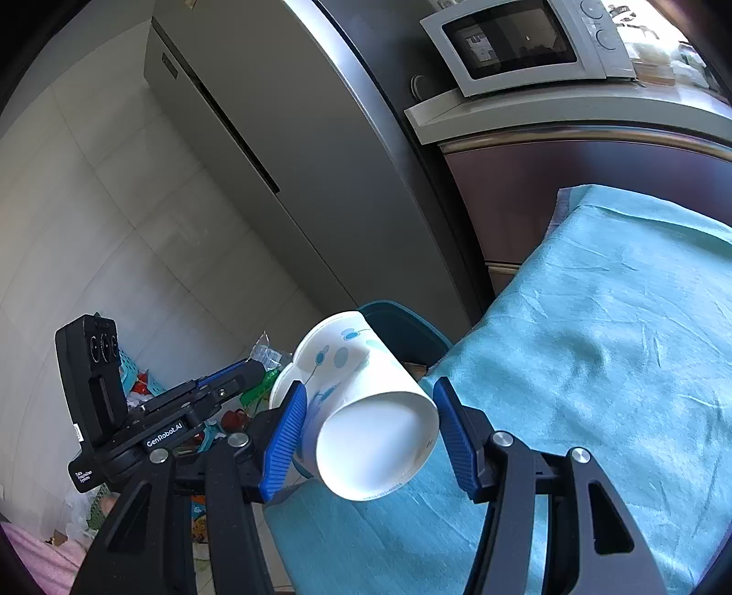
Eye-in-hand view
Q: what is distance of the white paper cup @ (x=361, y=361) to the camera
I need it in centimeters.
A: Depth: 11.0 centimeters.
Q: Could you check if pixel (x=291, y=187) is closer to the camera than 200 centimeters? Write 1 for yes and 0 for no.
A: 1
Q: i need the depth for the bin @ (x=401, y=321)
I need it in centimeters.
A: Maybe 34.0 centimeters.
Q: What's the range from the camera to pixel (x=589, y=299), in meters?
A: It's 0.145 meters away.
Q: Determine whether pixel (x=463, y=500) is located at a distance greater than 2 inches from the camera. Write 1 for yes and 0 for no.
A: 1
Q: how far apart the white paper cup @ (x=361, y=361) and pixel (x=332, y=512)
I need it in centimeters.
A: The distance is about 11.0 centimeters.
